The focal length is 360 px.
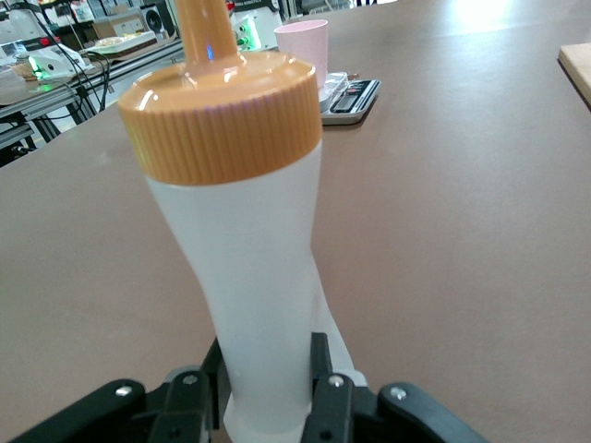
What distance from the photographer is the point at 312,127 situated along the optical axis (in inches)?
3.35

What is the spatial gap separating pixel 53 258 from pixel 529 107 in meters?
0.568

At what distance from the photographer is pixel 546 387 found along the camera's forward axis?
0.178 meters

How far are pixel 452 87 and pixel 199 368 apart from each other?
55.8 cm

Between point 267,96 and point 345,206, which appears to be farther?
point 345,206

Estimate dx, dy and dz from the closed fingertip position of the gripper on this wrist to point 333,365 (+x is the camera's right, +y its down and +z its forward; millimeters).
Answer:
(31, 21, 40)

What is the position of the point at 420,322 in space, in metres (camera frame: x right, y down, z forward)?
(0.076, 0.062, 0.221)

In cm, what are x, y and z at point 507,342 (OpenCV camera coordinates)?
(11.9, 6.8, 20.0)

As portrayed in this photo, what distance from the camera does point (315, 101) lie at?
0.085 metres

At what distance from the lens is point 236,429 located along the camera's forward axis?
0.478ft

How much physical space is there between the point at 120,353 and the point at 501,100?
0.518 meters

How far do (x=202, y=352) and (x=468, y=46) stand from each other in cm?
75.9

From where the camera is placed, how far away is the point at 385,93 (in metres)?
0.571

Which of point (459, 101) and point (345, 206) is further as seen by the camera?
point (459, 101)

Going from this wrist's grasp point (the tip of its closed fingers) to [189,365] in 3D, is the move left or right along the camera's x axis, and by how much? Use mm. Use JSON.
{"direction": "left", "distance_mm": 58}

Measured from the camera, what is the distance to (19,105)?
3.951ft

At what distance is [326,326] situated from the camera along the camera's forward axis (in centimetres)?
22.7

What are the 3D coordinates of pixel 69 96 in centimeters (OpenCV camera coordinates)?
(-86.5, -48.0, 134.2)

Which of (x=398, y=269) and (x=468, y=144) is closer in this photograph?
(x=398, y=269)

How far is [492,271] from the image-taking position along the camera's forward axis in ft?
0.798

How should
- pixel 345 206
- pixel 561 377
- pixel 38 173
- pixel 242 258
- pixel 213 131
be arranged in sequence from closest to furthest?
pixel 213 131 < pixel 242 258 < pixel 561 377 < pixel 345 206 < pixel 38 173

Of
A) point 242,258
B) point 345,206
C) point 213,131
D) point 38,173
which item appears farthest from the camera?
point 38,173

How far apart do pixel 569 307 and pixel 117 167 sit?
0.550m

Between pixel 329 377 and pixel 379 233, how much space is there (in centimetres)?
19.5

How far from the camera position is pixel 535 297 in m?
0.220

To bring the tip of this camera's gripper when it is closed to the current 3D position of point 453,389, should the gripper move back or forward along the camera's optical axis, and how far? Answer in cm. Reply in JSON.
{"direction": "forward", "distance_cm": 2.1}

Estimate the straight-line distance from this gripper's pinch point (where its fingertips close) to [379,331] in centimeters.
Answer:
8.5
